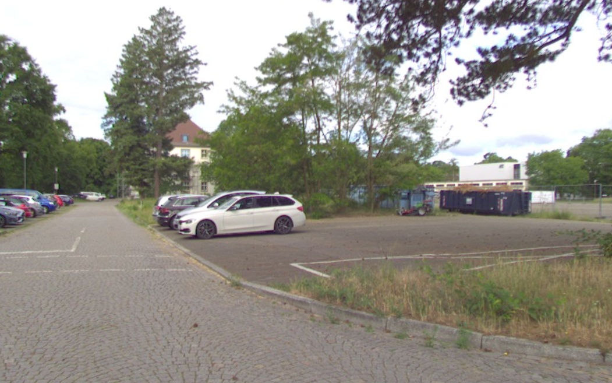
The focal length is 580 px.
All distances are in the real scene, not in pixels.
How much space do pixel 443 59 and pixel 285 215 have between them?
317 inches

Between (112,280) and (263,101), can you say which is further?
(263,101)

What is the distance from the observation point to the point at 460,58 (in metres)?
15.6

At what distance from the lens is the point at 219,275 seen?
36.4ft

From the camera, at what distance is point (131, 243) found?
17512mm

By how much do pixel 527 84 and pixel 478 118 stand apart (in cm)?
146

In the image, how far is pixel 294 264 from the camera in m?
11.8

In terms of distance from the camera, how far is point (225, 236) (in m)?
20.0

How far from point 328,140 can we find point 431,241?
13.2 m

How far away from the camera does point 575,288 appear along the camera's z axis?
7566mm

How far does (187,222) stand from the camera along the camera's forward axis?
19.6 m

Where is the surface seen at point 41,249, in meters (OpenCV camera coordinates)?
(-7.25, 1.54, 15.41)

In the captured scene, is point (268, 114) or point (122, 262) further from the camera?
point (268, 114)

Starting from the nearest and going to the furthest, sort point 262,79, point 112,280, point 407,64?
1. point 112,280
2. point 407,64
3. point 262,79

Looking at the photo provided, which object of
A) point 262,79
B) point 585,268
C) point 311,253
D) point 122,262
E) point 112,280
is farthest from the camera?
point 262,79

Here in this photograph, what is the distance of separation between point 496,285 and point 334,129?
2130cm

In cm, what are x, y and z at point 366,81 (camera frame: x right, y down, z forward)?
(341, -609, 3365)

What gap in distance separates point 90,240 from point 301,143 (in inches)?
604

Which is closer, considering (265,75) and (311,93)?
(311,93)

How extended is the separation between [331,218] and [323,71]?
7193mm

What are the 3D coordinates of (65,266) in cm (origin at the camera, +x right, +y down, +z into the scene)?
(-493, 150, 1158)

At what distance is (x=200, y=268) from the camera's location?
12.1 meters

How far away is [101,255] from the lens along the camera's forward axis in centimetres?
1387
